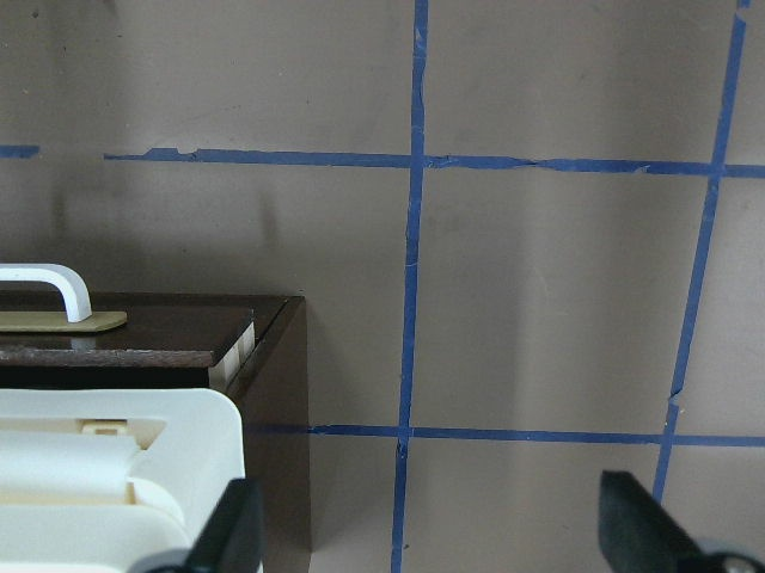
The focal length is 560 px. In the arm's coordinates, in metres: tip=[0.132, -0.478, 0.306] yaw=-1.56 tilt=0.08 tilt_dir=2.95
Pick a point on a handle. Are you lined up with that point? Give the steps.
Handle: pixel (56, 275)
Spot straight below the gripper: (405, 284)
Error right in the picture: about -0.216 m
Error up in the picture: about 0.034 m
Picture right, in the arm's axes = (cos(yaw), sin(yaw)) = (cos(-1.56), sin(-1.56)) = (0.011, -1.000)
Picture up, in the arm's axes = (-sin(yaw), cos(yaw)) = (1.000, 0.011)
Move = error right * picture right + error up * picture up = -0.216 * (0.011, -1.000) + 0.034 * (1.000, 0.011) = (0.032, 0.216) m
New position = tip + move = (0.132, -0.478) + (0.032, 0.216) = (0.164, -0.262) m
Distance to move = sqrt(0.032^2 + 0.216^2) = 0.218 m
Lined up (within 0.02 m)? 0.218 >= 0.02, so no
